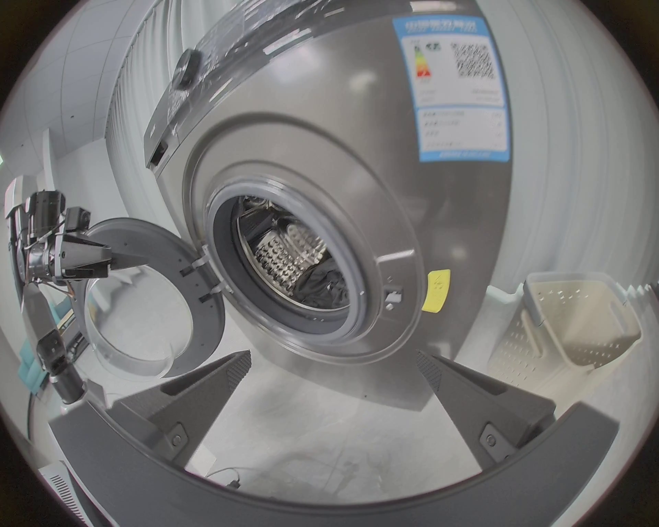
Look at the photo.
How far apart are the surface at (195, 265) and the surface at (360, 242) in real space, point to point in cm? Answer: roughly 35.6 cm
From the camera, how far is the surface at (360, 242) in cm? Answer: Its depth is about 18.1 cm.
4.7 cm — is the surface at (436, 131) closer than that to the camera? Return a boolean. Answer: False
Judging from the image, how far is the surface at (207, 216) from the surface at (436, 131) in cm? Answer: roughly 33.6 cm
